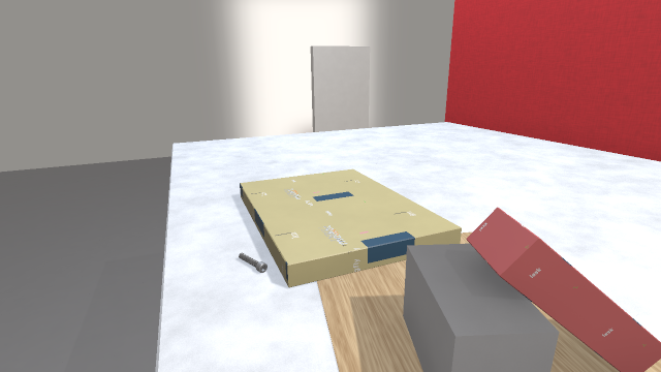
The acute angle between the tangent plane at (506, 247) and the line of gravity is 40 degrees.
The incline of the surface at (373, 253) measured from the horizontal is 90 degrees.
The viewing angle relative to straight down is 72 degrees.
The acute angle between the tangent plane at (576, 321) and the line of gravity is 0 degrees.
